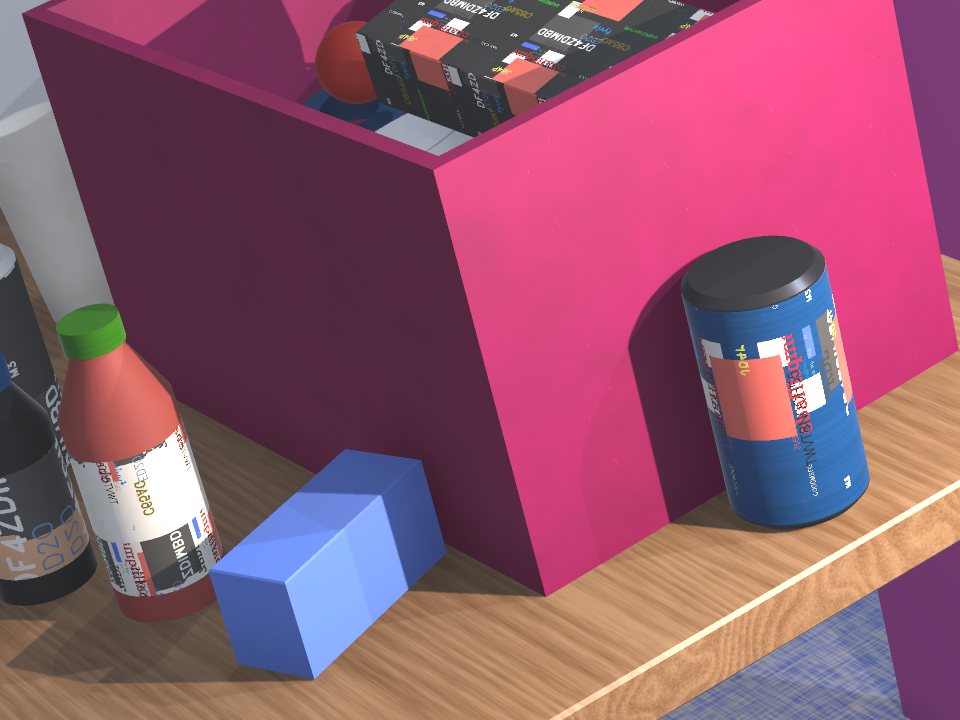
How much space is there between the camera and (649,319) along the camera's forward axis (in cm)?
151.7

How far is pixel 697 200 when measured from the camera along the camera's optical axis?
4.972 ft

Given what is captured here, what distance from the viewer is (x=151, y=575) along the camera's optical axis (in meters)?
1.573

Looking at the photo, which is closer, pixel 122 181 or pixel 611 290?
pixel 611 290

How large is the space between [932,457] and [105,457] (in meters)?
0.385

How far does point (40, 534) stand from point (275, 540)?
0.496 feet

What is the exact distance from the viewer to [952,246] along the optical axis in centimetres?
238.2

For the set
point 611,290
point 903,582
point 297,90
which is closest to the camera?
point 611,290

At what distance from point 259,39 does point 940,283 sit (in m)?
0.410

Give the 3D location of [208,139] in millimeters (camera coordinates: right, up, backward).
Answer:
(-130, 106, -1602)

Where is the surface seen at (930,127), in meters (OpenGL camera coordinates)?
(0.316, 0.163, -2.339)

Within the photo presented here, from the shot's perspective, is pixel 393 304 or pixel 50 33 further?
pixel 50 33

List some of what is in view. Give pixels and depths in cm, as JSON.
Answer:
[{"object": "bottle", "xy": [135, 471], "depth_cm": 154.8}]

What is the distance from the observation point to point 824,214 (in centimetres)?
156.3

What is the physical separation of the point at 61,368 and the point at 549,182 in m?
0.480

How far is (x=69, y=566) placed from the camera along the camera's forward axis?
1.627 m

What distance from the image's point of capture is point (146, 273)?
1.743 metres

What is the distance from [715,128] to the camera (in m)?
1.511
